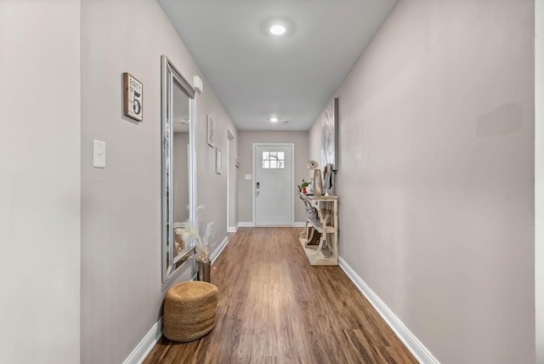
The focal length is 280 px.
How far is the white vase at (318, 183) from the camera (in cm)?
386.9
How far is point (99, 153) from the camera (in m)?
1.242
